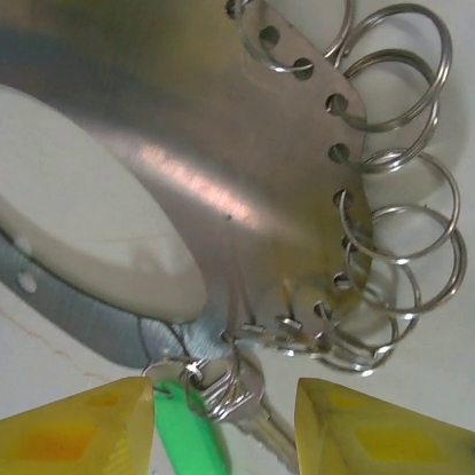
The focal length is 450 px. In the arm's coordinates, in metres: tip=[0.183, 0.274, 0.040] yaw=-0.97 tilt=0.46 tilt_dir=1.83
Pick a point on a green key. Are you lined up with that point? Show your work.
Green key: at (194, 444)
Where the gripper would land: (268, 338)
Offset right in the image ≈ -0.022 m
Offset up in the image ≈ -0.043 m
Image right, in the arm's axes = (cos(yaw), sin(yaw)) = (cos(-0.97), sin(-0.97)) = (0.565, -0.825)
Image up, in the arm's axes = (-sin(yaw), cos(yaw)) = (0.825, 0.565)
Move = offset right × image right + offset up × image up = -0.022 × (0.565, -0.825) + (-0.043) × (0.825, 0.565) = (-0.048, -0.006) m
Goal = tip + move = (0.183, 0.274) + (-0.048, -0.006) = (0.135, 0.268) m
Distance to move = √((-0.048)² + (-0.006)²) = 0.048 m
Lined up (within 0.02 m)? 0.048 ≥ 0.02, so no
